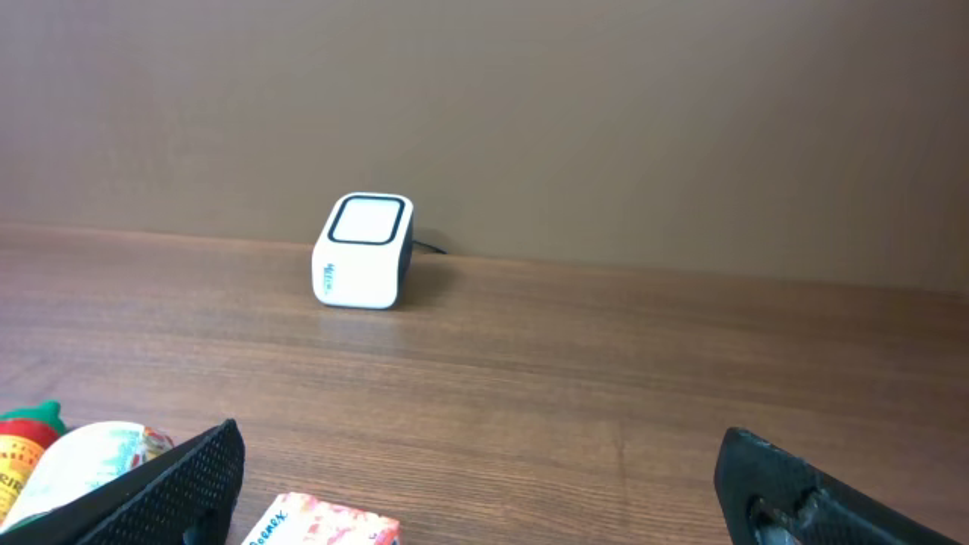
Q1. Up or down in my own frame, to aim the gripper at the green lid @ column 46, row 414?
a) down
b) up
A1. a

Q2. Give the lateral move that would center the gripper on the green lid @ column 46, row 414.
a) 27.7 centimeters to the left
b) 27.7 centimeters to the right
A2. a

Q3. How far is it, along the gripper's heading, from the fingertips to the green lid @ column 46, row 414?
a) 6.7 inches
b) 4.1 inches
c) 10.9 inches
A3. a

